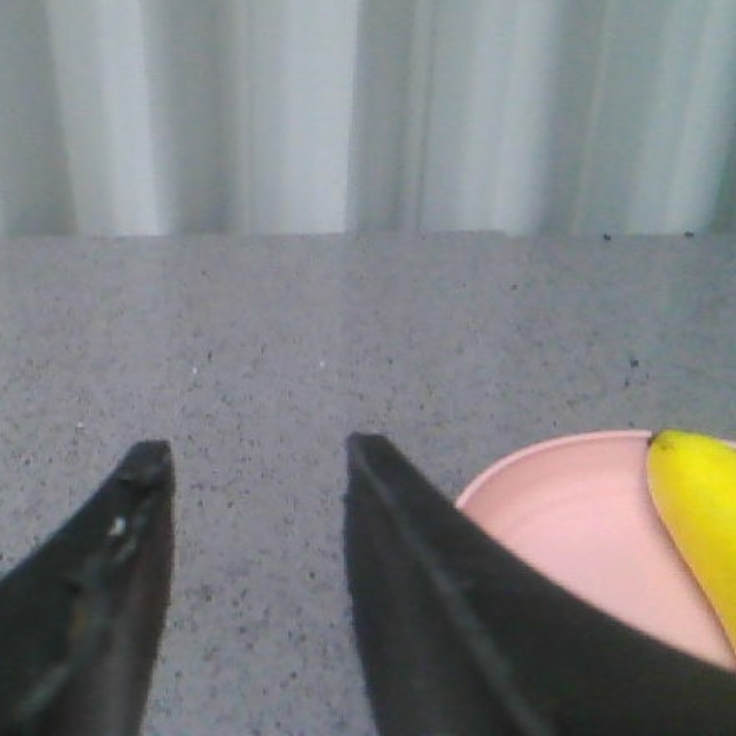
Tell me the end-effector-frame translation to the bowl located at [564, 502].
5.4 inches right / 5.3 inches down / 8.1 inches forward
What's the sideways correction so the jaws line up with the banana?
6.8 inches right
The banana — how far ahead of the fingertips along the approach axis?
6.1 inches
